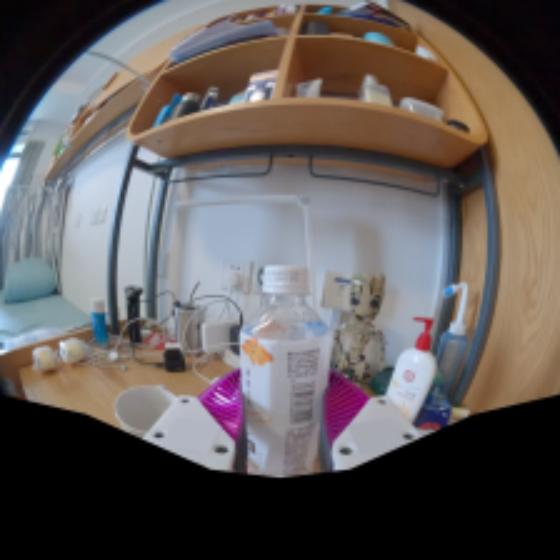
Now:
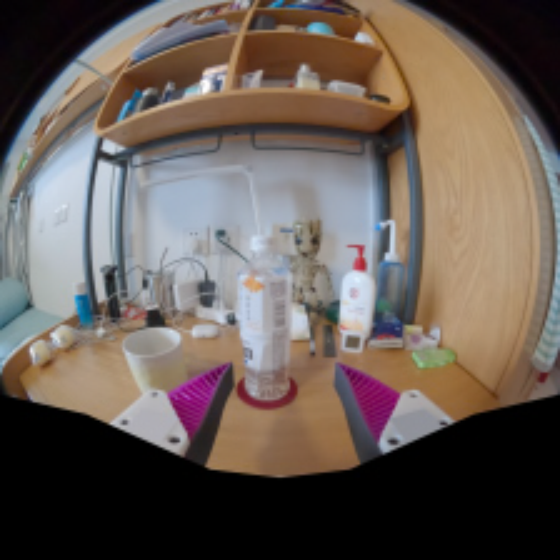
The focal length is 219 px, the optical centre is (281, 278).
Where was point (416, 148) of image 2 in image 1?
[495, 194]
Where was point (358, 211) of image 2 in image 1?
[426, 263]
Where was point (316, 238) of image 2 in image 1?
[376, 300]
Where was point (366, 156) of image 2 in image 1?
[439, 196]
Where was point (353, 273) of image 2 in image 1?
[413, 351]
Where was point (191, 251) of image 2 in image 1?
[229, 286]
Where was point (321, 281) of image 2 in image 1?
[373, 349]
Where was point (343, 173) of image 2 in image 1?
[413, 216]
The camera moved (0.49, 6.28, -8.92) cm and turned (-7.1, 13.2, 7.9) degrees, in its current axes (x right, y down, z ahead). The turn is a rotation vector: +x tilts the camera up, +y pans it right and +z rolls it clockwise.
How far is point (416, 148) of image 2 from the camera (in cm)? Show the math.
In image 1: (495, 194)
Lens distortion: too large to triangulate
Depth by eye ≈ 37.3 cm
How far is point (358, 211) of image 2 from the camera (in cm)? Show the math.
In image 1: (426, 263)
Lens distortion: too large to triangulate
Depth by eye ≈ 61.1 cm
